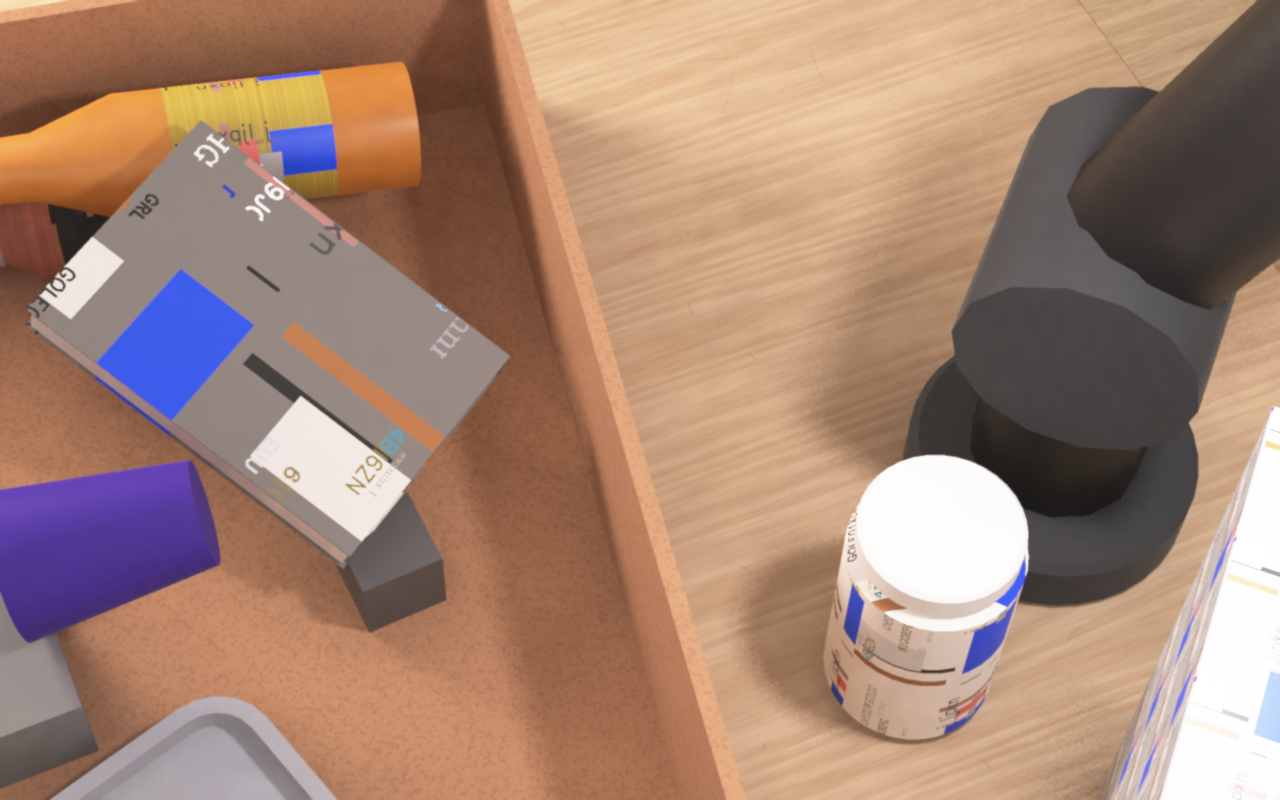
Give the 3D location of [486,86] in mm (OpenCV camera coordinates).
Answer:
(-79, -161, 1207)

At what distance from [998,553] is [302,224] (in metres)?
0.348

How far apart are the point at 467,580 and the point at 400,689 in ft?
0.203

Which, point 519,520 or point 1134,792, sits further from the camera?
point 519,520

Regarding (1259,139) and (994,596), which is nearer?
(1259,139)

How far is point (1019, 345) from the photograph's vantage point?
94.4 cm

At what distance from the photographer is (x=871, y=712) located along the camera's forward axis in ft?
3.360

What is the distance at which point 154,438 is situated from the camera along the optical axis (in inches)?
43.87

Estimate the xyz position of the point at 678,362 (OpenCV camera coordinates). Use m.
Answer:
(0.019, -0.018, 1.149)

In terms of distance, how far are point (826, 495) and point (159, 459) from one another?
31.4 cm

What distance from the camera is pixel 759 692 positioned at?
1052 millimetres

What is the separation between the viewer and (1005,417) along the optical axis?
102.8 centimetres

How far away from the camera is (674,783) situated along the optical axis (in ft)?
3.357

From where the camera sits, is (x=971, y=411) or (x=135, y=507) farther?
(x=971, y=411)

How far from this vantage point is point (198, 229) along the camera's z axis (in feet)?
3.442

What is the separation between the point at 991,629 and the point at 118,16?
0.502 metres

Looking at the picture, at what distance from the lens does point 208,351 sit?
103.2 centimetres
